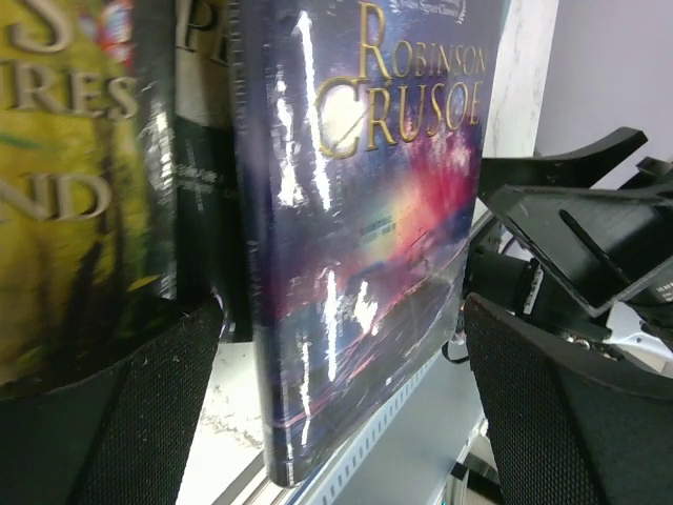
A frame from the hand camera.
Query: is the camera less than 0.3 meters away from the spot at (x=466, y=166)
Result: Yes.
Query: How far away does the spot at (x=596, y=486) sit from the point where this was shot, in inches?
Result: 2.8 inches.
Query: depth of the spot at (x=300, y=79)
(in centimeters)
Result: 11.3 centimeters.
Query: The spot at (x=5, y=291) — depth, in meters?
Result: 0.095 meters.
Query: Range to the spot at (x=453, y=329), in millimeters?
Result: 262 millimeters.
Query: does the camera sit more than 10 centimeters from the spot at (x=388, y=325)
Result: Yes.
